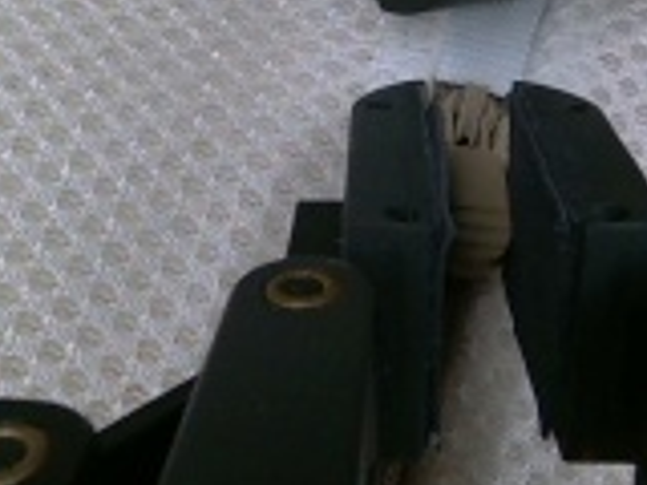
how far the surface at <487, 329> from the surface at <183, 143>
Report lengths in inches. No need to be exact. 2
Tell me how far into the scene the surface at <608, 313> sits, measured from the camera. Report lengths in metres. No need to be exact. 0.07
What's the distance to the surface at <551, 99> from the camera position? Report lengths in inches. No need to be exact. 4
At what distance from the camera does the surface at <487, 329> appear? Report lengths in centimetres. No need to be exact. 11
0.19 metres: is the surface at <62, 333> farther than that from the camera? nope
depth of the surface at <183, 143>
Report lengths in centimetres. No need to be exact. 12
